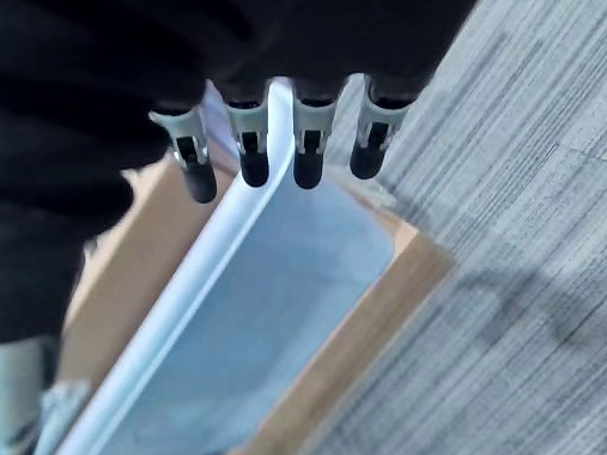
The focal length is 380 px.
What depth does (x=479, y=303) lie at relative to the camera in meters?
0.624

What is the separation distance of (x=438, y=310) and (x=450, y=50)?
1.551 ft

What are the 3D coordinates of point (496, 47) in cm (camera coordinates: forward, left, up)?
(69.3, -32.3, 30.6)

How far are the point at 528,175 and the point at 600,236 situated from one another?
0.125 metres

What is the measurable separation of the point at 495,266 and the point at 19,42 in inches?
26.29

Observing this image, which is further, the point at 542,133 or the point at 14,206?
the point at 542,133

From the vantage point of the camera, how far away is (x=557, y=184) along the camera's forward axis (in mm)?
599

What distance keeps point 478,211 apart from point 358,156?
0.559 m

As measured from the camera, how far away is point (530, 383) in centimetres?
56.6

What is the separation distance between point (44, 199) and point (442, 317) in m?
0.660

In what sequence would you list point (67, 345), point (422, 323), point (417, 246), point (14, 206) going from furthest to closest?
point (422, 323) > point (417, 246) > point (67, 345) > point (14, 206)

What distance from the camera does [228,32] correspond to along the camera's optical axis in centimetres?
6.3

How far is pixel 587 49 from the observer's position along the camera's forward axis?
61.1cm

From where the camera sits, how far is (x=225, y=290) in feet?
0.967

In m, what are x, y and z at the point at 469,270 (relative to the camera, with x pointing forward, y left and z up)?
(0.641, -0.261, -0.068)

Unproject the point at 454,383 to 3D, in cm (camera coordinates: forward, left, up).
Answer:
(61.8, -23.0, -24.2)

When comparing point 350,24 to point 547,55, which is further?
point 547,55

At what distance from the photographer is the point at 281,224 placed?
0.300 metres

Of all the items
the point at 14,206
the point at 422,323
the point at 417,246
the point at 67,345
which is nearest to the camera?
the point at 14,206

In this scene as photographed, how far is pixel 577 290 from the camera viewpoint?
559 millimetres

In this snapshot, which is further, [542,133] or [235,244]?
[542,133]

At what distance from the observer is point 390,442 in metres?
0.651

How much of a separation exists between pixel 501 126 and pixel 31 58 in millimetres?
720
